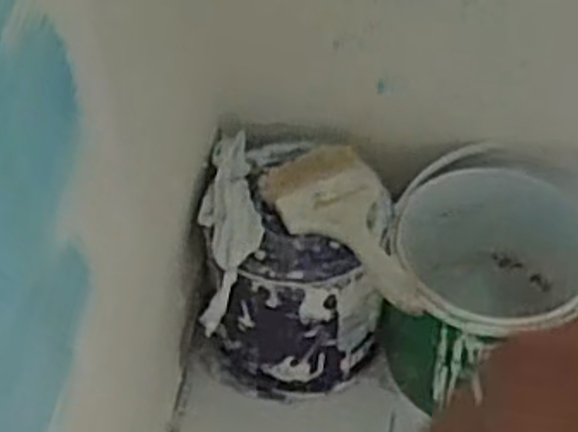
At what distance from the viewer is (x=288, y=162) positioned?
92.8cm

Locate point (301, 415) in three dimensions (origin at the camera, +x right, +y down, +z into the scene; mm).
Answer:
(12, 193, 943)

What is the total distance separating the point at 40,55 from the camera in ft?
1.57

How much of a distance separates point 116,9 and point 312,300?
326 millimetres

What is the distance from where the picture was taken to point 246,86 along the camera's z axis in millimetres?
928

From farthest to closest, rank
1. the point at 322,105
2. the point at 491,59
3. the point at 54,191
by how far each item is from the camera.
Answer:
the point at 322,105 → the point at 491,59 → the point at 54,191

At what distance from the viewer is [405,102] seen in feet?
2.94

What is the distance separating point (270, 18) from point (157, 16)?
0.11 m

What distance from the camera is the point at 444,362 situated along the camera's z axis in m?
0.88

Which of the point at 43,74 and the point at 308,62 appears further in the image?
the point at 308,62

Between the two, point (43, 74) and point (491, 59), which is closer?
point (43, 74)

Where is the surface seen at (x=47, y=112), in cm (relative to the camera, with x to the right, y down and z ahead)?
(-12.8, -5.5, 50.1)

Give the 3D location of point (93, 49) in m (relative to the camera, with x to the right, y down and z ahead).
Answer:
(-0.191, -0.164, 0.925)

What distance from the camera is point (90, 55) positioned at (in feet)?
3.05

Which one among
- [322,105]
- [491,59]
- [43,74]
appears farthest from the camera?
[322,105]

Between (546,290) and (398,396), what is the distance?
0.623ft

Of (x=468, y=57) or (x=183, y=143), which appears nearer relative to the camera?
(x=468, y=57)

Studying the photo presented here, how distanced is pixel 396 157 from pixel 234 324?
22.6 centimetres

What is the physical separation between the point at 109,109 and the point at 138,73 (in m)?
0.06

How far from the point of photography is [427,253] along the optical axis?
98.4 cm

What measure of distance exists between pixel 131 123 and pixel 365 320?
31.0 centimetres

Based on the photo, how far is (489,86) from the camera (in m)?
0.86

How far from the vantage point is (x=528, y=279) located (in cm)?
99.8
